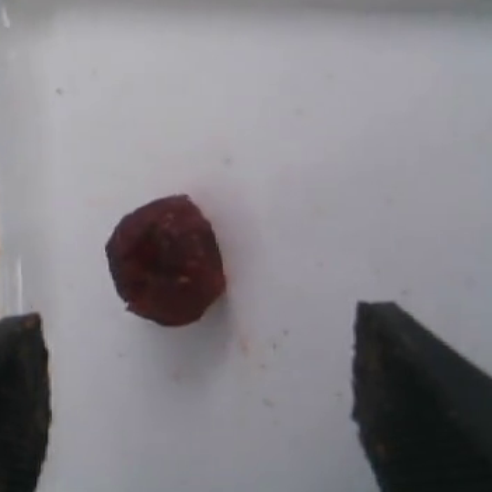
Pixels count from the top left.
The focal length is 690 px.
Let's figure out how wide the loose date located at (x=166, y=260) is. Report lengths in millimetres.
26 millimetres.
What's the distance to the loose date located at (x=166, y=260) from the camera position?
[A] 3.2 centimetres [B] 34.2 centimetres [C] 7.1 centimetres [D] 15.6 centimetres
D
